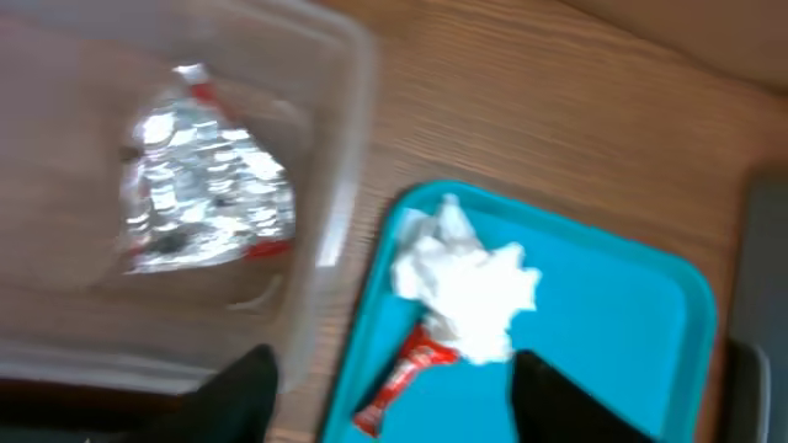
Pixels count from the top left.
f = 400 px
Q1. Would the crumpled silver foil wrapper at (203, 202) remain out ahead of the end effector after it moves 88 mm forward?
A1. yes

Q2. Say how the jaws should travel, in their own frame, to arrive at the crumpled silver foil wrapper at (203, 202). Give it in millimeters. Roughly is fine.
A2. You'd move 117 mm to the left, 24 mm down and 154 mm forward.

